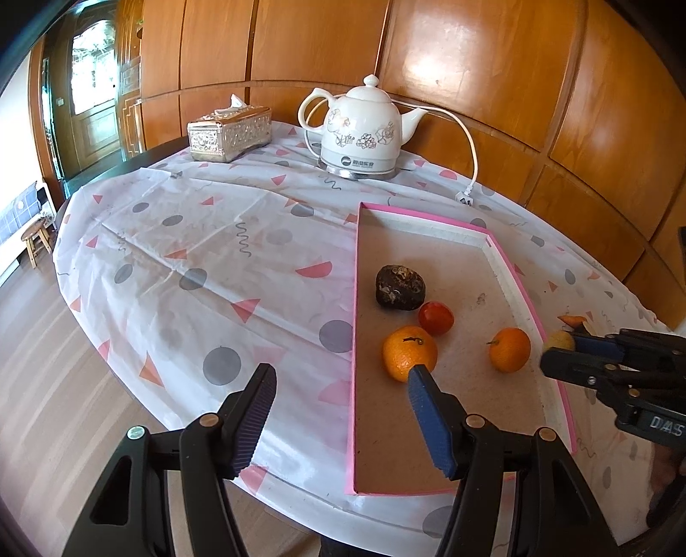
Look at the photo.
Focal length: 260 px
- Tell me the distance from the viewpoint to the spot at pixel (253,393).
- 3.6 in
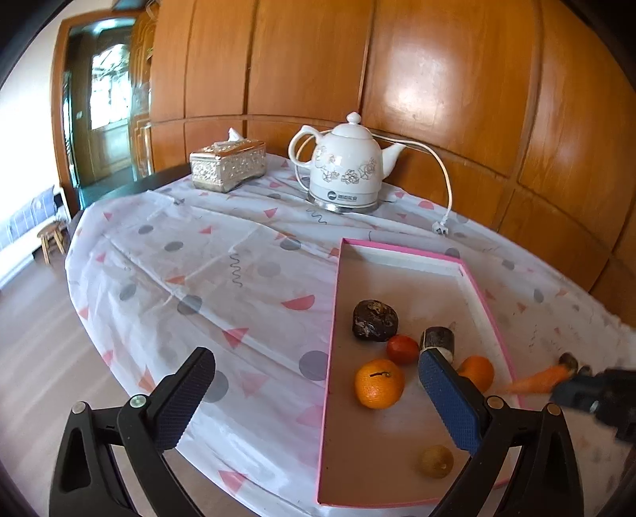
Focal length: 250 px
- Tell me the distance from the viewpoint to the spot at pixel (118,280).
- 10.2 in
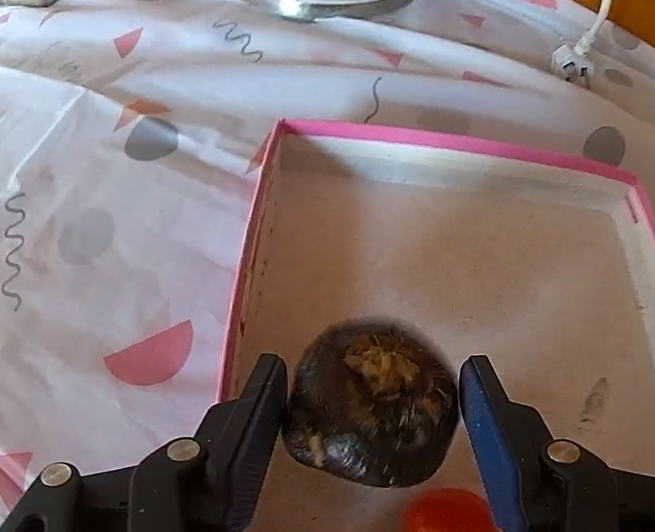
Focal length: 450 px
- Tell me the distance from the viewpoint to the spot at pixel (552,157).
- 7.6 in
